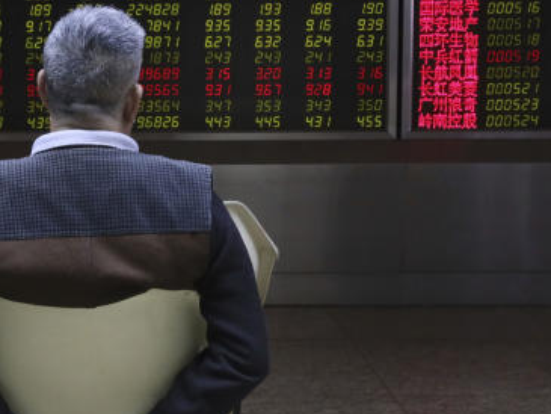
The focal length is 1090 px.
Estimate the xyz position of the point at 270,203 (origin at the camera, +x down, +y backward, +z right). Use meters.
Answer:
(-0.02, -5.19, -0.03)

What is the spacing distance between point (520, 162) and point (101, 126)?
382 cm

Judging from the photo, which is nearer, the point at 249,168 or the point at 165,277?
the point at 165,277

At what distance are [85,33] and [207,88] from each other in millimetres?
3469

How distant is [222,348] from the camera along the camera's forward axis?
1708 millimetres

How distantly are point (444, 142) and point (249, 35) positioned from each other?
1054mm

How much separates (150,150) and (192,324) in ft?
10.8

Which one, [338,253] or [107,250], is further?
[338,253]

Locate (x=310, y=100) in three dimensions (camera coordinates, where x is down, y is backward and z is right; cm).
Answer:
(-50, -518, 16)

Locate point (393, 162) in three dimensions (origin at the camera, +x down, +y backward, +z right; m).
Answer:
(-0.21, -5.22, 0.54)

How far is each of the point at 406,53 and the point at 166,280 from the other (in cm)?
372

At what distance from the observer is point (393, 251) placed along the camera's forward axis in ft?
17.4

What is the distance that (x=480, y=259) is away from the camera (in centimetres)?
536

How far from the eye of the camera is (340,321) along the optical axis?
505cm

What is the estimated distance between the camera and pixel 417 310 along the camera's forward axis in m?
5.31

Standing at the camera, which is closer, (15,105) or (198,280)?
(198,280)

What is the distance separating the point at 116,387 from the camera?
1.73 m

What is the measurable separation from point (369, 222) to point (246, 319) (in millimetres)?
3593

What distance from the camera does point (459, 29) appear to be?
523 centimetres

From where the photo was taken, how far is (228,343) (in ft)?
5.61

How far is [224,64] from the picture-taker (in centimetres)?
509
